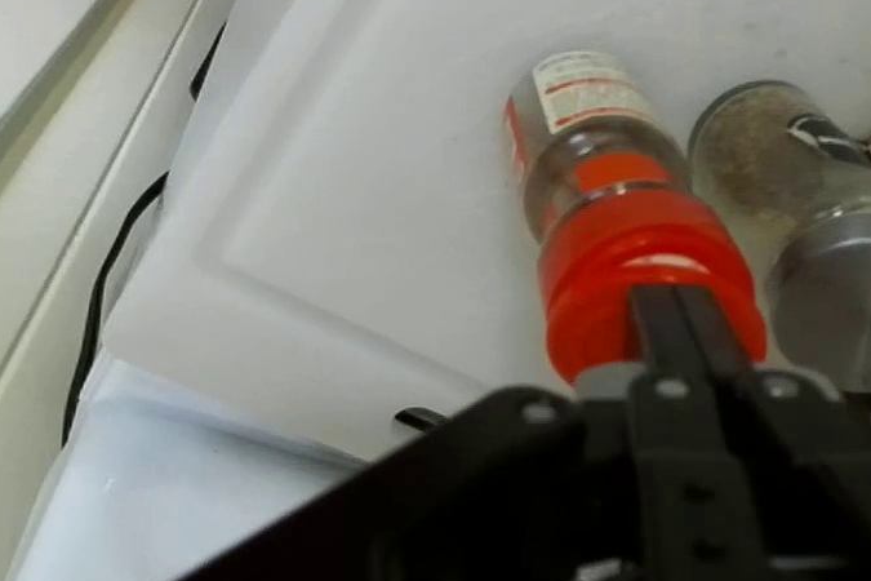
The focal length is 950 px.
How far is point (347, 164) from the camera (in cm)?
29.2
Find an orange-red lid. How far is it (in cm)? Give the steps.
Position in the image: (645, 236)
Edge pixels: (543, 293), (748, 268)
Apparent size = √((748 − 543)² + (293 − 268)²) = 207 px
True size ≈ 3.8 cm
Depth = focal length × true size ÷ apparent size = 950 × 3.8 ÷ 207 = 17.4 cm
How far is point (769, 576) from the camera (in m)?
0.085
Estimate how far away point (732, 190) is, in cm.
25.1
